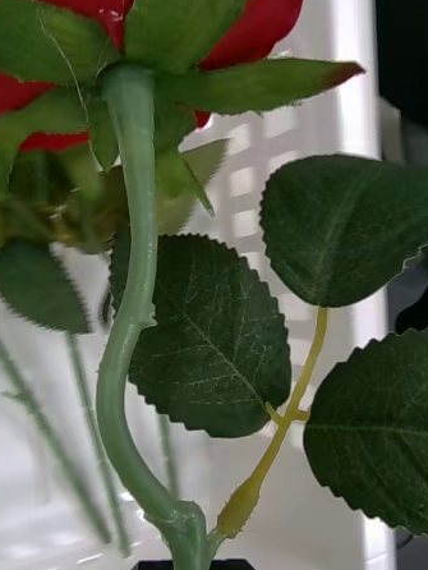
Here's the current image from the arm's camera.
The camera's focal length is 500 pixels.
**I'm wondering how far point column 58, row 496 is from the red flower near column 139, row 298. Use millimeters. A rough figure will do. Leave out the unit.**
237

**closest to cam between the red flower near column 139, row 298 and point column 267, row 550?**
red flower near column 139, row 298

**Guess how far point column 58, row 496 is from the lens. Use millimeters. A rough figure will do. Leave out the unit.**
276

